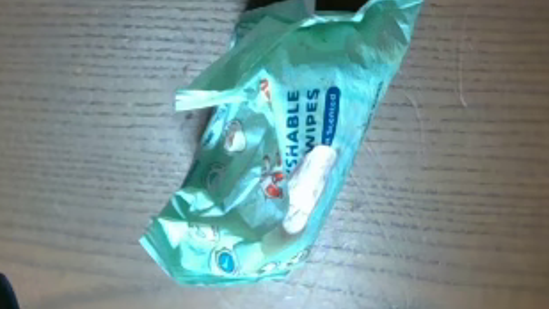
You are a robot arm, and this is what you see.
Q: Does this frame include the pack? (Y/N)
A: Y
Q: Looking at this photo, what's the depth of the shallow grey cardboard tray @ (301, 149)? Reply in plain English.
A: I don't see any shallow grey cardboard tray in this image.
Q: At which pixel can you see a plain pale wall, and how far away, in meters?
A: I can't see the plain pale wall here.
